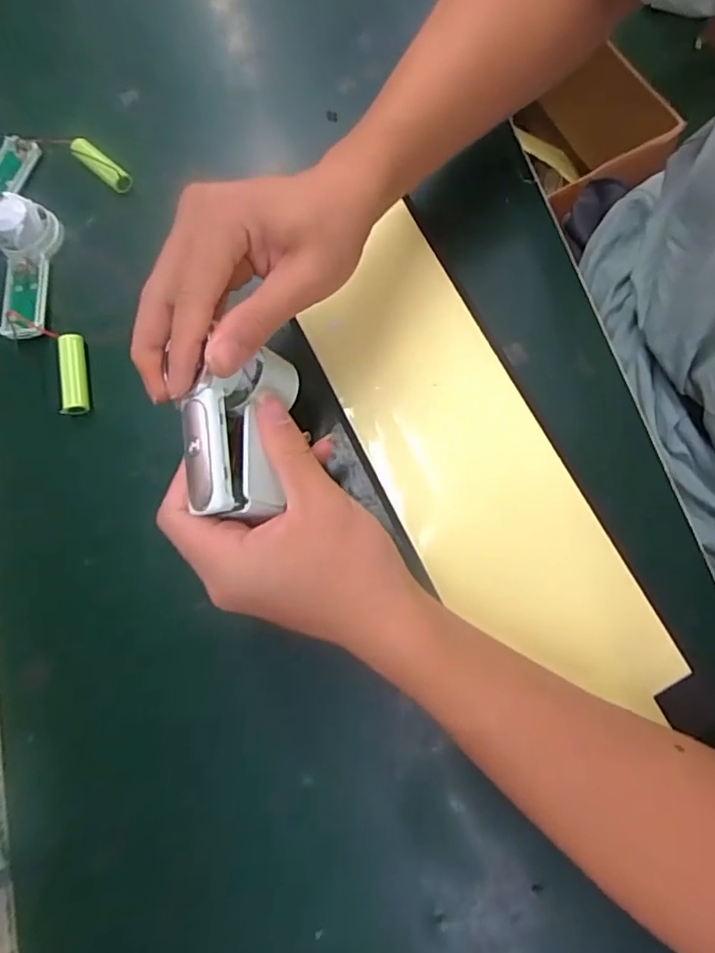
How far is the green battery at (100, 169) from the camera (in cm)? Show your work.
Edges: (70, 140), (130, 190)
Actual size ≈ 5.6 cm
Size in pixels = sqrt((130 - 70)^2 + (190 - 140)^2) = 78 px
Focal length ≈ 570 px
Distance from the camera = focal length * actual size / size in pixels = 570 * 5.6 / 78 = 40.9 cm
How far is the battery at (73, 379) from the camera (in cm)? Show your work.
Edges: (71, 333), (76, 415)
Actual size ≈ 5.2 cm
Size in pixels = sqrt((76 - 71)^2 + (415 - 333)^2) = 82 px
Distance from the camera = focal length * actual size / size in pixels = 570 * 5.2 / 82 = 36.1 cm
